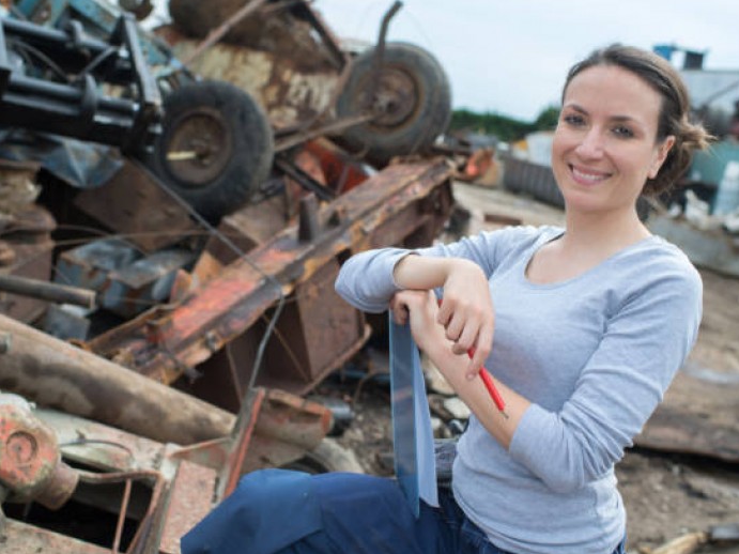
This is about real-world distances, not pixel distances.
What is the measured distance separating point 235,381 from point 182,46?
4694 mm

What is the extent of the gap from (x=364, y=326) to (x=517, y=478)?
2968 millimetres

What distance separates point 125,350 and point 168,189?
1818 mm

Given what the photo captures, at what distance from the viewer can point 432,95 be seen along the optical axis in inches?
231

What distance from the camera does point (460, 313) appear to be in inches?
48.5

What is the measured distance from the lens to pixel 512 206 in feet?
55.0

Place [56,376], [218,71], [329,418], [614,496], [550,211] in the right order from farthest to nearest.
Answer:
[550,211] > [218,71] > [329,418] > [56,376] > [614,496]

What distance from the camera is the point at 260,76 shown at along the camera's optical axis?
7.18 metres

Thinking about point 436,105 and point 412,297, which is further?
point 436,105

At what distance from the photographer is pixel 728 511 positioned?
4.04 m

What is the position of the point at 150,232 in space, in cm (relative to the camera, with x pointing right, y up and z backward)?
(-135, 27, -470)

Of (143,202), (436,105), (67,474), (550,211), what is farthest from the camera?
(550,211)

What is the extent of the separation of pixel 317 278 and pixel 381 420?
115 centimetres

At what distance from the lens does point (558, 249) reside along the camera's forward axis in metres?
1.39

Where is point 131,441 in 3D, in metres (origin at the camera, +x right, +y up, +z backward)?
(-0.73, -0.50, -2.35)

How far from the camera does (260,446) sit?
2.80 meters

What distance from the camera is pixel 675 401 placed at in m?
5.31

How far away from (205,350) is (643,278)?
2.32 metres

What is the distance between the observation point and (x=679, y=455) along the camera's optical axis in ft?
15.1

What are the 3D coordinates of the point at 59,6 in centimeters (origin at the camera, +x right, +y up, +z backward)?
(-220, 191, -542)

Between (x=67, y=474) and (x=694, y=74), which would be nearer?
(x=67, y=474)

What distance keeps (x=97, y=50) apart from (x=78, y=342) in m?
2.18

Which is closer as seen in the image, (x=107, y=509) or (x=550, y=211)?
(x=107, y=509)
